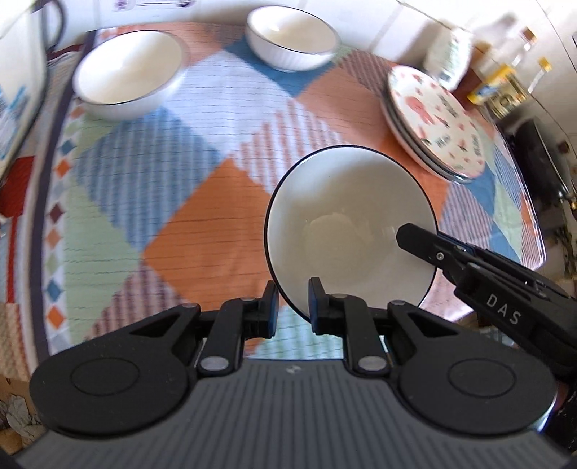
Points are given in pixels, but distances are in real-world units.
The distance of the point at x=120, y=149 from the point at x=348, y=340 is about 26.4 cm.
The depth of the point at x=120, y=149 is 22.3 cm.
Depth comparison of the point at x=461, y=103 and the point at x=404, y=333: the farther is the point at x=461, y=103.
The point at x=345, y=60 sits 36.6 cm from the camera.
The direct distance between the point at x=404, y=333 and the point at x=345, y=60 works out to 41.9 cm.
The estimated depth of the point at x=348, y=340 from the camera is 7.0 cm.
